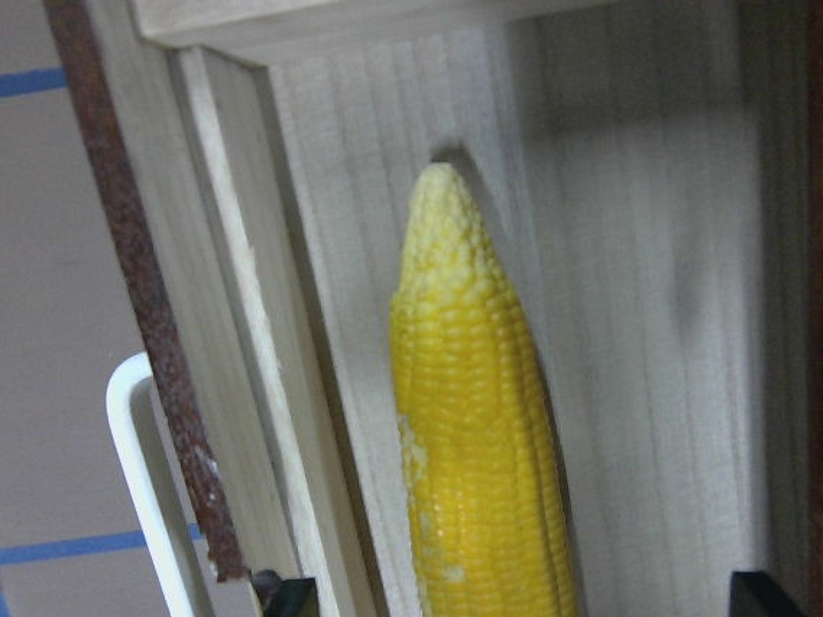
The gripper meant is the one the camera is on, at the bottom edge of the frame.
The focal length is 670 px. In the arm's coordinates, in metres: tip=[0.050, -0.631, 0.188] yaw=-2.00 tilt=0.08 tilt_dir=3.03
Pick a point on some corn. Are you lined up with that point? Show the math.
Corn: pixel (485, 479)
Spot straight below the gripper: (509, 534)
Error right in the image ≈ -0.007 m
Error up in the image ≈ 0.017 m
Image right, in the arm's axes = (cos(yaw), sin(yaw)) = (cos(-2.00), sin(-2.00)) = (-0.416, -0.909)
Image up, in the arm's axes = (-sin(yaw), cos(yaw)) = (0.909, -0.416)
Move = error right · image right + error up · image up = -0.007 · (-0.416, -0.909) + 0.017 · (0.909, -0.416) = (0.018, -0.001) m
New position = tip + move = (0.050, -0.631) + (0.018, -0.001) = (0.068, -0.632) m
Length of the move = √(0.018² + (-0.001)²) = 0.018 m
Lined up (within 0.02 m)? 0.018 < 0.02, so yes
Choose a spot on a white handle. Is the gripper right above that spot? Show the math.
White handle: pixel (146, 493)
Spot straight below the gripper: (509, 534)
Error right in the image ≈ -0.106 m
Error up in the image ≈ 0.010 m
Image right, in the arm's axes = (cos(yaw), sin(yaw)) = (cos(-2.00), sin(-2.00)) = (-0.416, -0.909)
Image up, in the arm's axes = (-sin(yaw), cos(yaw)) = (0.909, -0.416)
Move = error right · image right + error up · image up = -0.106 · (-0.416, -0.909) + 0.010 · (0.909, -0.416) = (0.053, 0.092) m
New position = tip + move = (0.050, -0.631) + (0.053, 0.092) = (0.103, -0.539) m
Length of the move = √(0.053² + 0.092²) = 0.106 m
Lined up (within 0.02 m)? 0.106 ≥ 0.02, so no
